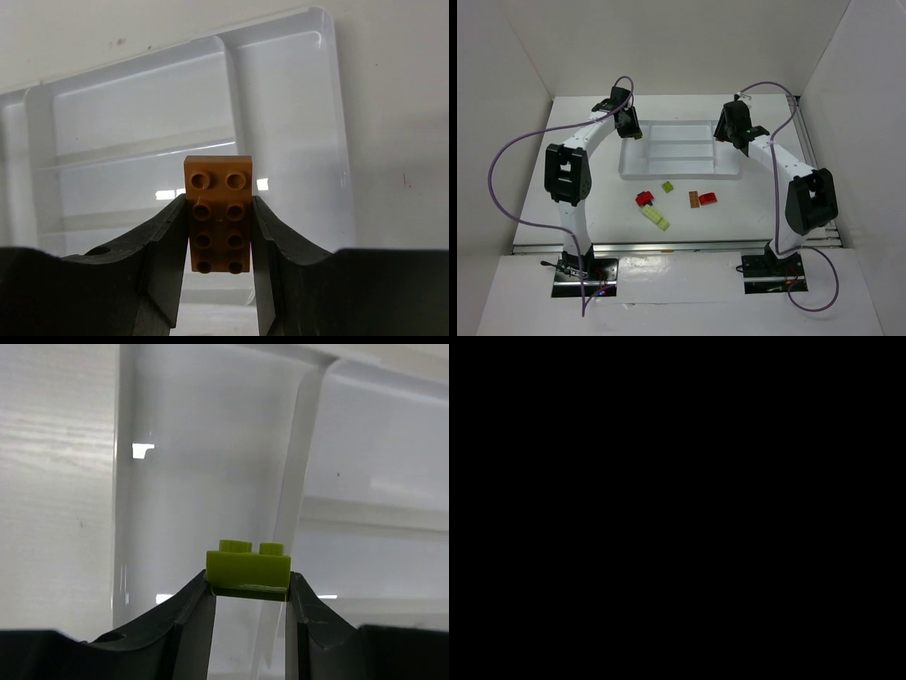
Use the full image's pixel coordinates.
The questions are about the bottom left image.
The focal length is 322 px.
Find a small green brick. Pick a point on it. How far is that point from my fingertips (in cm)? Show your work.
Where the fingertips would meet: at (245, 578), depth ≈ 14.9 cm
Small green brick: at (248, 566), depth ≈ 12.1 cm
Forward = object depth − fingertip depth = 12.1 − 14.9 = -2.8 cm
Right of the fingertips ≈ 0.3 cm
Down from the fingertips ≈ -0.8 cm
Straight-line distance = √(forward² + right² + down²) = √((-2.8)² + 0.3² + (-0.8)²) = 2.9 cm
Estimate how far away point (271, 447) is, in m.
0.216
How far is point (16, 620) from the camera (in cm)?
21.6
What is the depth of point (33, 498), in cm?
19.4
